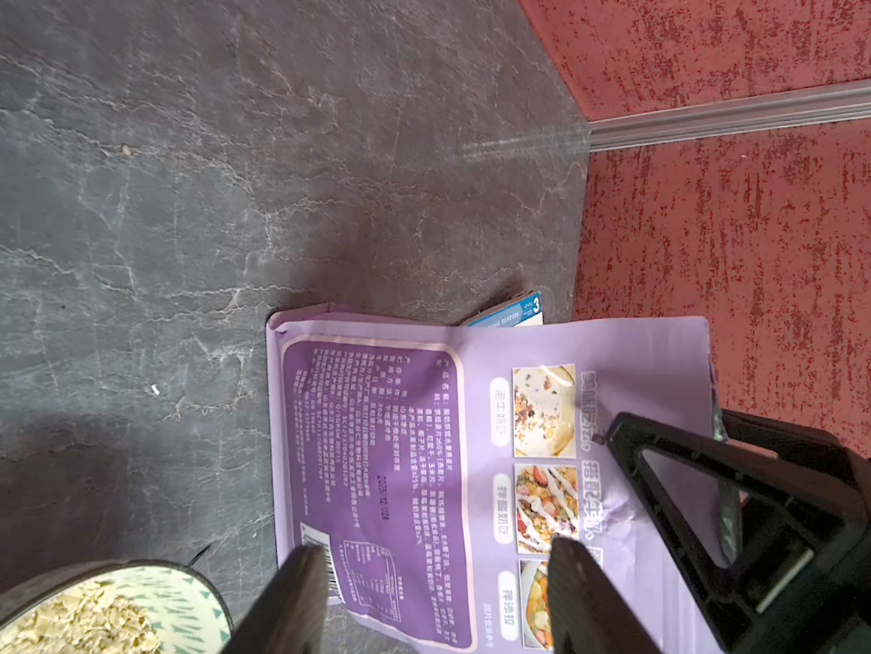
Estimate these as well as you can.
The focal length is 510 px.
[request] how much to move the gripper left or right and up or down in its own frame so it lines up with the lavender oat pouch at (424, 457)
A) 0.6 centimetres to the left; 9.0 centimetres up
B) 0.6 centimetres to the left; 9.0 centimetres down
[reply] B
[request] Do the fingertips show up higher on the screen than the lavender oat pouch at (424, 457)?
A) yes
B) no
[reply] B
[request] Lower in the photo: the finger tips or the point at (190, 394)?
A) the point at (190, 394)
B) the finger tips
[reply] B
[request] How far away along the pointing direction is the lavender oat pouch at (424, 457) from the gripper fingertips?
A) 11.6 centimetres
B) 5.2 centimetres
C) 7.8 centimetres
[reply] A
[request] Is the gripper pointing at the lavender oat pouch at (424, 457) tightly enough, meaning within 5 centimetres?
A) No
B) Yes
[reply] A
